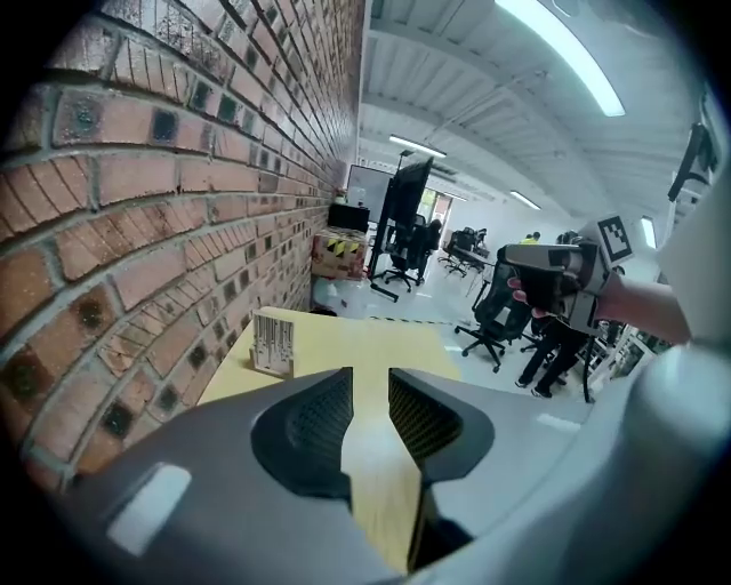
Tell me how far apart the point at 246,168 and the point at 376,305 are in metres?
1.919

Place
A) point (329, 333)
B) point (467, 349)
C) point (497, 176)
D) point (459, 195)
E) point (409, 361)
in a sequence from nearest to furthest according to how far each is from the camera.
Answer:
point (409, 361) → point (329, 333) → point (467, 349) → point (497, 176) → point (459, 195)

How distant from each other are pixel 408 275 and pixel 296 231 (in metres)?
2.359

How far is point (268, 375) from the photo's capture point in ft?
1.066

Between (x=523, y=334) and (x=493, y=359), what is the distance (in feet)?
3.587

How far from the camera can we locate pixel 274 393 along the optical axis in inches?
2.76

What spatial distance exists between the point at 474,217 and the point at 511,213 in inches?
36.68

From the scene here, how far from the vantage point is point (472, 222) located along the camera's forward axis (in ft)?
12.845

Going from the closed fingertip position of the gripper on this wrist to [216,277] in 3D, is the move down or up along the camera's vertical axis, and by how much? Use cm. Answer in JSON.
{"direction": "up", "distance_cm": 7.1}

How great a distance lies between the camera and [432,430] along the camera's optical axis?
68 mm

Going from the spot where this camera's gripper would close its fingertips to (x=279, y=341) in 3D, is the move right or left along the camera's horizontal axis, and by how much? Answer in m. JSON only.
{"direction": "left", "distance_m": 0.185}

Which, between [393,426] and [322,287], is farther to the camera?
[322,287]

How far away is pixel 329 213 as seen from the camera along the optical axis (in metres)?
1.692

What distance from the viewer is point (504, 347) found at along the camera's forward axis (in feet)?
5.314

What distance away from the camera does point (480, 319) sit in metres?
1.463

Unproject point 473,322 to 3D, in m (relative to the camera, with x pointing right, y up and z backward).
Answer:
(1.490, -0.522, -2.200)

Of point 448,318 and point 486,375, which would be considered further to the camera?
point 448,318

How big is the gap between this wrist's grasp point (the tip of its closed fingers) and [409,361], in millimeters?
388

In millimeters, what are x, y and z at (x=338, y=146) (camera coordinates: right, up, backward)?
(-260, 1238, -1284)

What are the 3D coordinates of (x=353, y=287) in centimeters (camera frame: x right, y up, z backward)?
(-12.4, -1.2, -148.2)

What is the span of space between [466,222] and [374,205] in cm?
283.8

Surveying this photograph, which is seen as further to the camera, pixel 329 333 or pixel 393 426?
pixel 329 333

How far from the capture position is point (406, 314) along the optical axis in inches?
80.67

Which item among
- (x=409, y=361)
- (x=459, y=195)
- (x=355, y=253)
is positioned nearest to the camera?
(x=409, y=361)

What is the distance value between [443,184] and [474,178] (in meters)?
0.800

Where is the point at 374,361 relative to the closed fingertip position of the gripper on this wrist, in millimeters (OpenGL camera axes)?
(8, -144, -317)

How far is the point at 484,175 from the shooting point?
3.290m
